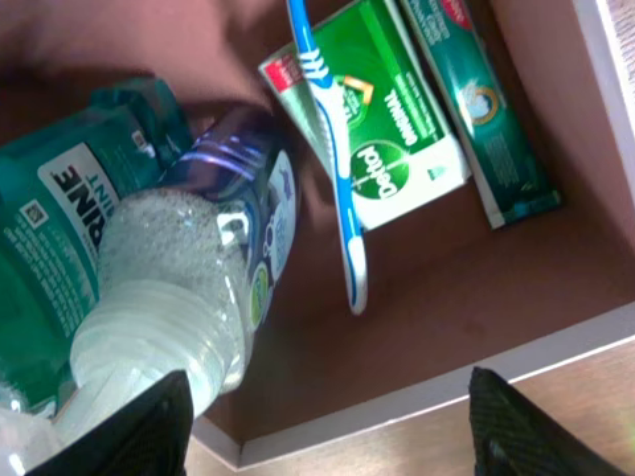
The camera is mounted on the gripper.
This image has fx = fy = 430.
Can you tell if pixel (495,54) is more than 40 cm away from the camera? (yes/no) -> no
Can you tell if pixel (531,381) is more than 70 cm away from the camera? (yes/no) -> no
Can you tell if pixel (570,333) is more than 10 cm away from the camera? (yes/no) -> yes
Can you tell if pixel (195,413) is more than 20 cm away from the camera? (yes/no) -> no
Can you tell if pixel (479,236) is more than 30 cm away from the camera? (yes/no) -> no
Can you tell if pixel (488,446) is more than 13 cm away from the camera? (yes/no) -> no
